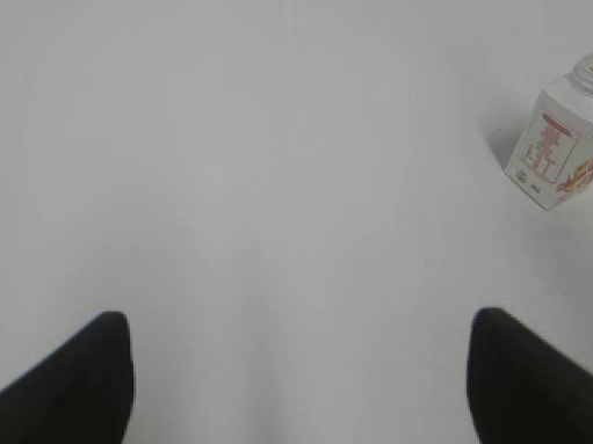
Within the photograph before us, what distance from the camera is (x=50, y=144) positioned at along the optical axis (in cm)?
47.8

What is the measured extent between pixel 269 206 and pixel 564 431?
361 mm

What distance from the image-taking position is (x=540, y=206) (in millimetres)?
443

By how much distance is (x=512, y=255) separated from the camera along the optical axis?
414 millimetres

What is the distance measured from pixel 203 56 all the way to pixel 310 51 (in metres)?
0.107

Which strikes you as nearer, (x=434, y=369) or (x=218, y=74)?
(x=434, y=369)

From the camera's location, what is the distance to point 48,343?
14.45 inches

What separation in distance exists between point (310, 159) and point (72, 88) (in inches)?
9.34

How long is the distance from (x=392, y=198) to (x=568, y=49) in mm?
285

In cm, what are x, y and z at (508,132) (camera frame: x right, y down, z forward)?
(18.4, -7.8, 49.6)

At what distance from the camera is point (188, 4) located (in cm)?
61.8

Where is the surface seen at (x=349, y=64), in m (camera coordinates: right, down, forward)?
(0.053, -0.156, 0.555)

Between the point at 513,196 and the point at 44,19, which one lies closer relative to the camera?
the point at 513,196

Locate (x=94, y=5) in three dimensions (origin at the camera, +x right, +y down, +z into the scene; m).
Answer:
(-0.222, -0.238, 0.614)

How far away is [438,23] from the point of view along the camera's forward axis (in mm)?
602

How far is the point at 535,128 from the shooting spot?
0.406 meters

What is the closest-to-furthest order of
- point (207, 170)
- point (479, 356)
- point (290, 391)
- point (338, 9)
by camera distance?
point (479, 356) → point (290, 391) → point (207, 170) → point (338, 9)

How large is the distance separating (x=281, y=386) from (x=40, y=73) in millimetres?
384

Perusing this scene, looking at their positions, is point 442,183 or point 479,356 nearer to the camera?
point 479,356

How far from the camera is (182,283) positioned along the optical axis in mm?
396

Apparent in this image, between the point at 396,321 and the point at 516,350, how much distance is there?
0.286 meters

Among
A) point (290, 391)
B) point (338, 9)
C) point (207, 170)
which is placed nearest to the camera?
point (290, 391)

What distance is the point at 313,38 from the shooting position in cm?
58.1
